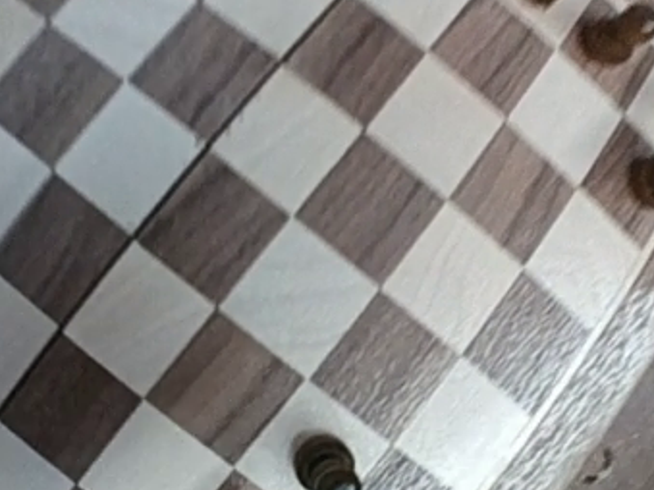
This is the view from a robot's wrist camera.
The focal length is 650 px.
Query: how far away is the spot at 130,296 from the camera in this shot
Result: approximately 6.3 inches
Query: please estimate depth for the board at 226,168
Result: approximately 6.6 inches
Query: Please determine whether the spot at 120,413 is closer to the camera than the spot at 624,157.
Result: yes
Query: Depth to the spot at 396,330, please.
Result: approximately 6.8 inches
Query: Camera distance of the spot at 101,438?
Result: approximately 6.2 inches
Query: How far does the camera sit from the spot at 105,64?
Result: approximately 6.5 inches
